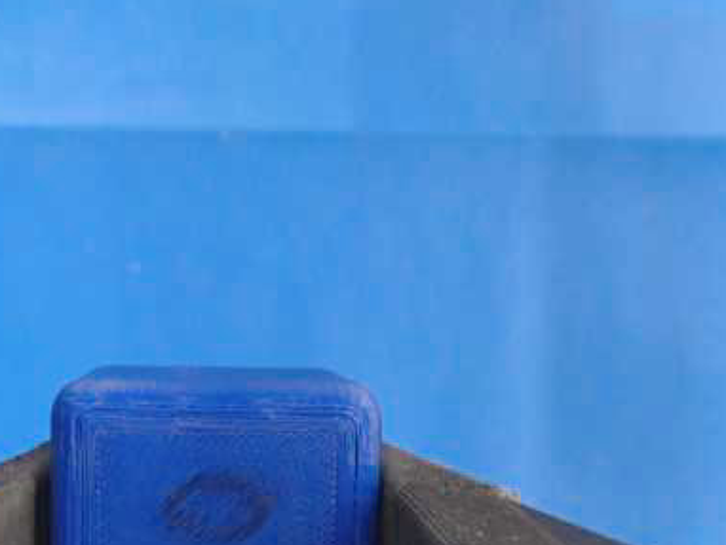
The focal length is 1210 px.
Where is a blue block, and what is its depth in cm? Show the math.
Position in the image: (217, 542)
Edges: (50, 542), (375, 542)
Span in pixels = 375 - 50 = 325 px
Real span ≈ 3.8 cm
Distance from the camera = focal length × real span / span in pixels = 1210 × 3.8 / 325 = 14.1 cm
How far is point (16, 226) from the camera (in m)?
0.34
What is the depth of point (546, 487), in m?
0.36
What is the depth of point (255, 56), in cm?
33.6
